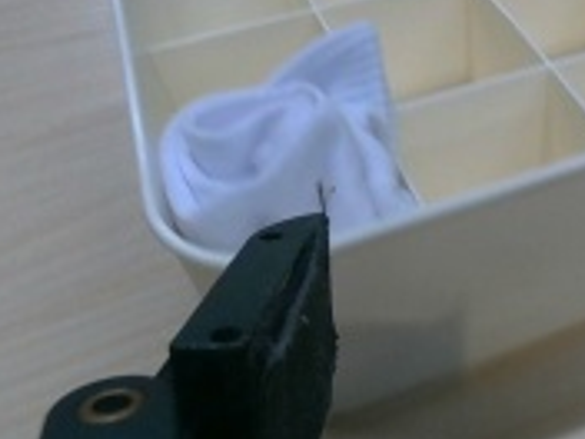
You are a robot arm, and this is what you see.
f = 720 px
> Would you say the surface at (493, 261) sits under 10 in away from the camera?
yes
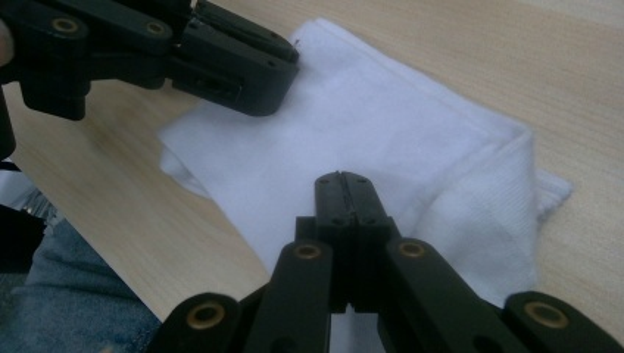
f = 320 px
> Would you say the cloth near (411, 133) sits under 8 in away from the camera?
yes
